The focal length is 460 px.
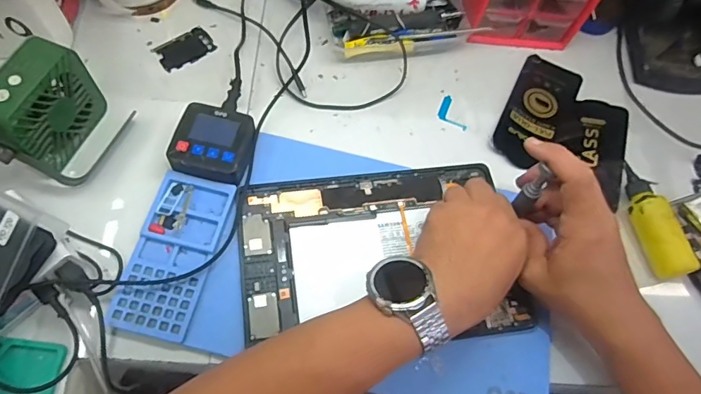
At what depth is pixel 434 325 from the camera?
32.3 centimetres

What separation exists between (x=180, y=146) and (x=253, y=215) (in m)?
0.094

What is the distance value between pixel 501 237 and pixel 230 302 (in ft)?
0.767

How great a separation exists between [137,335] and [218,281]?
7.9cm

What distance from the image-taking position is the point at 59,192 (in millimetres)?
439

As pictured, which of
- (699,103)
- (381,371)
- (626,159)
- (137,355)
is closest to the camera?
(381,371)

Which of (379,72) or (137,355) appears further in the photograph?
(379,72)

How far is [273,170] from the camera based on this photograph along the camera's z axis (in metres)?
0.456

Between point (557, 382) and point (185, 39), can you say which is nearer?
point (557, 382)

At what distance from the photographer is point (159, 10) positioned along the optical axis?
1.801 feet

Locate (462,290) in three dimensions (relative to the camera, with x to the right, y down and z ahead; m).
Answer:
(0.082, 0.068, 0.342)

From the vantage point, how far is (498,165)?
0.489 m

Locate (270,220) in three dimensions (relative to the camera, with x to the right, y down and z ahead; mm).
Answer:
(-76, 23, 436)

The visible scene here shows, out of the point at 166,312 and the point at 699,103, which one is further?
the point at 699,103

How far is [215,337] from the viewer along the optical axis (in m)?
0.389

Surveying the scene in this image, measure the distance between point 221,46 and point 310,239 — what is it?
26.2 centimetres

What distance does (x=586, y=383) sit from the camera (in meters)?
0.408

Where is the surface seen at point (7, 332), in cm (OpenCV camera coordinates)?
(-29.0, 11.4, 38.1)

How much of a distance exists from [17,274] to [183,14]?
0.348 metres

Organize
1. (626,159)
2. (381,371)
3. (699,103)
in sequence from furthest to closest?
(699,103), (626,159), (381,371)

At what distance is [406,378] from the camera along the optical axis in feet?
1.295

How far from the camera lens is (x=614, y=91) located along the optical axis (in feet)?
1.833

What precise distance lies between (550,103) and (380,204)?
0.817ft
